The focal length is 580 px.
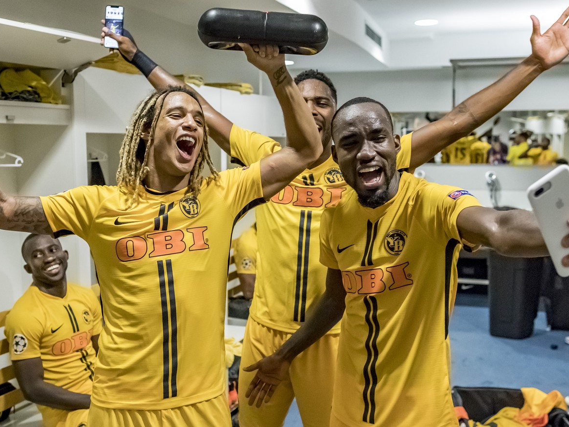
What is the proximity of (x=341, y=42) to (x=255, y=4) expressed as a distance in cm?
143

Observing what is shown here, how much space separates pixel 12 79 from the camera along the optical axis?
2.76 meters

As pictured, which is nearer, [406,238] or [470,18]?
[406,238]

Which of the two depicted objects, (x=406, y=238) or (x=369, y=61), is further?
(x=369, y=61)

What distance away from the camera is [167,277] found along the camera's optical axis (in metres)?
1.54

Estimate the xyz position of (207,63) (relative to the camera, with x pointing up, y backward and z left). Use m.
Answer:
(1.26, -4.80, 0.64)

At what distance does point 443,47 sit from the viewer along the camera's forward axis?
6.56 metres

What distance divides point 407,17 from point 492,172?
2174 millimetres

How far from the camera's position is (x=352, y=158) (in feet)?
5.14

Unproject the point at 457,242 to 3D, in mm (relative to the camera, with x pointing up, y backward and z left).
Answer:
(-74, -1490, -441)

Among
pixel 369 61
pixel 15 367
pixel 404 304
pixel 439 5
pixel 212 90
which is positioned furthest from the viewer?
pixel 369 61

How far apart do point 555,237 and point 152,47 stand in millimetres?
3451

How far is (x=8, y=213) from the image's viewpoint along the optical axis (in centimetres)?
147

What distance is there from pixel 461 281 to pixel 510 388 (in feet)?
10.0

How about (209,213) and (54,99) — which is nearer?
(209,213)

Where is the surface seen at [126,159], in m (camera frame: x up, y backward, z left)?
(0.16, -1.70, 0.47)

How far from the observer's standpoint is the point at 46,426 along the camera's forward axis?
2834 mm

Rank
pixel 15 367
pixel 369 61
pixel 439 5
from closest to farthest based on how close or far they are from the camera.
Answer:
pixel 15 367
pixel 439 5
pixel 369 61

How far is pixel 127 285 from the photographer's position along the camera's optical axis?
154cm

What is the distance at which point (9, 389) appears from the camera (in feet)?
9.36

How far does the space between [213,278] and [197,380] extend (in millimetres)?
280

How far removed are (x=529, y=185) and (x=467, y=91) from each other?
127 cm

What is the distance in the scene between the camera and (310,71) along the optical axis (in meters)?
2.24
